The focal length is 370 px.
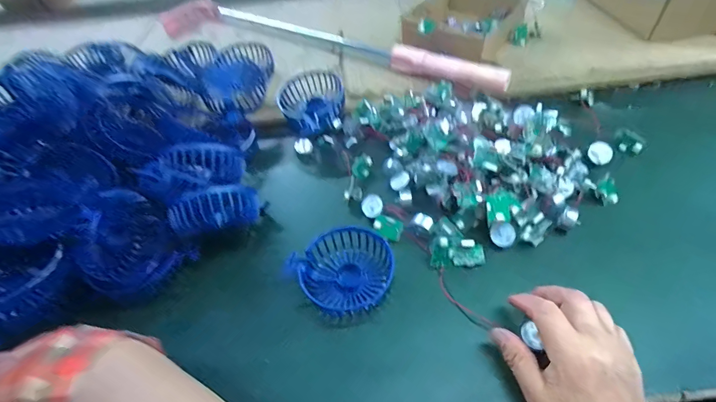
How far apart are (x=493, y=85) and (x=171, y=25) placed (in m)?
0.59

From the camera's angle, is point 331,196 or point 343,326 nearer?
point 343,326

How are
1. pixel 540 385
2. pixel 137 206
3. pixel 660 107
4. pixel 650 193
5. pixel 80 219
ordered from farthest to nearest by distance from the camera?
1. pixel 660 107
2. pixel 650 193
3. pixel 137 206
4. pixel 80 219
5. pixel 540 385

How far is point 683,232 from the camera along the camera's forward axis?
1.302 feet

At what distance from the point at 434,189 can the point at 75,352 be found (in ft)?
1.06

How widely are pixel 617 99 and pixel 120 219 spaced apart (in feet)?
2.05

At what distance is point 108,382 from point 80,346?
40mm

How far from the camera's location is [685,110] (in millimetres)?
479

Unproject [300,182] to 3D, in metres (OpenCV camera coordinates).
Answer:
(-0.073, -0.024, 0.474)

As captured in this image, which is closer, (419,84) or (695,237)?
(695,237)

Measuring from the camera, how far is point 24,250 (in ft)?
1.08

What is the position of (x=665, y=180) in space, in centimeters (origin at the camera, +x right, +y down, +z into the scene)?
(34.9, -2.3, 41.9)

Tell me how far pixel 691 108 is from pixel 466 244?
14.98 inches

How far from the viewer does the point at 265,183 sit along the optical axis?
0.48 metres

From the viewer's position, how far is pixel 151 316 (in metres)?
0.36

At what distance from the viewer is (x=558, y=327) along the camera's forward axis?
267mm

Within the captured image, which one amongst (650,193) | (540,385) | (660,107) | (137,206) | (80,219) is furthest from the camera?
(660,107)

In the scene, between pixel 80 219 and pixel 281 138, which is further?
pixel 281 138

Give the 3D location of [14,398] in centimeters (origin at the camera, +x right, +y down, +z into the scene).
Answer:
(-19.4, 11.1, 20.8)

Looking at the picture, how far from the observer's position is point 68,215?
0.33 meters

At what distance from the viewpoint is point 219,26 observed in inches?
28.71

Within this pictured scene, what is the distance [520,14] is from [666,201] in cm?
33.9

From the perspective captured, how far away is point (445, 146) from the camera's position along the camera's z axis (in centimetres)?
42.5
